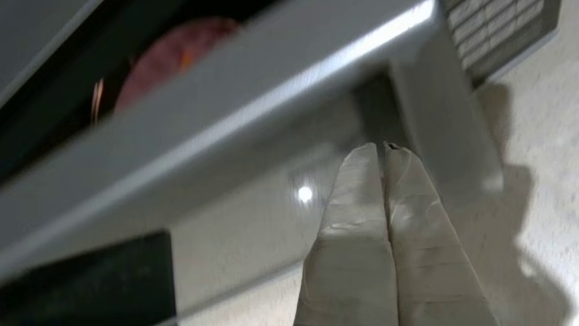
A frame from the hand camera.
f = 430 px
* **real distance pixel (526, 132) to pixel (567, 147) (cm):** 3
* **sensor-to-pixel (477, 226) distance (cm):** 34
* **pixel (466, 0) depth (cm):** 24
